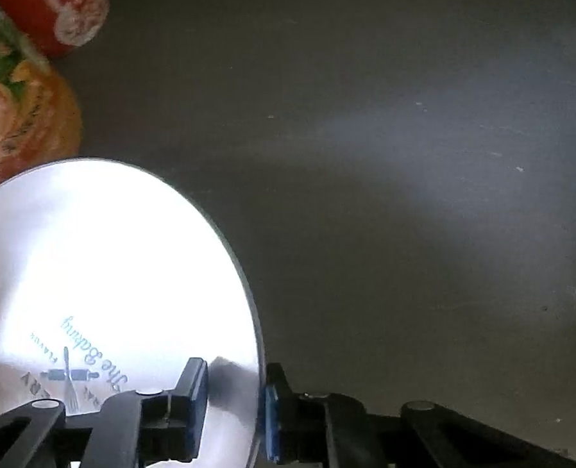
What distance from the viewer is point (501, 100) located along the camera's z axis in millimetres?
217

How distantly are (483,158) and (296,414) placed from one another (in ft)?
0.532

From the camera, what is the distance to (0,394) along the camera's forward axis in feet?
0.540

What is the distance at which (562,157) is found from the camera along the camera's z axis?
0.205 meters

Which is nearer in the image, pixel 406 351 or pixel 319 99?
pixel 406 351

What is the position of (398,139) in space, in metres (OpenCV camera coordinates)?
(0.052, -0.044, 0.217)

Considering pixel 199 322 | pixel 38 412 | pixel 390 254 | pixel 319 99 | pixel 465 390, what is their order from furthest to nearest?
pixel 319 99
pixel 390 254
pixel 465 390
pixel 199 322
pixel 38 412

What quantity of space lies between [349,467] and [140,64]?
0.245 meters

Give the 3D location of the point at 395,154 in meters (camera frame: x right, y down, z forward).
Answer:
(0.050, -0.037, 0.215)

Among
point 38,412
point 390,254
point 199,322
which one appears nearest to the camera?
point 38,412

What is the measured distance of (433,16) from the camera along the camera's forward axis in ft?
0.779

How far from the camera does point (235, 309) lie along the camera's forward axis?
0.135m

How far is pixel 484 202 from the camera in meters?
0.203

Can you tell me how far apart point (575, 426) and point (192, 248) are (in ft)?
0.577

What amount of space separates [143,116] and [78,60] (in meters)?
0.072

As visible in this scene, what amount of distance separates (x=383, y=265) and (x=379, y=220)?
0.020 metres

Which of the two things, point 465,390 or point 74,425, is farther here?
point 465,390

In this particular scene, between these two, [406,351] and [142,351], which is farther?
[406,351]

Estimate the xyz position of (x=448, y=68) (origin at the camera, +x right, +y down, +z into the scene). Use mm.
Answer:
(84, -85, 226)

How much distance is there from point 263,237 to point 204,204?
0.033 metres

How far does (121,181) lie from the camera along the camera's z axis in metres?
0.153

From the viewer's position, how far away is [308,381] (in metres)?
0.188

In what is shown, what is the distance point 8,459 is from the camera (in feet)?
0.191
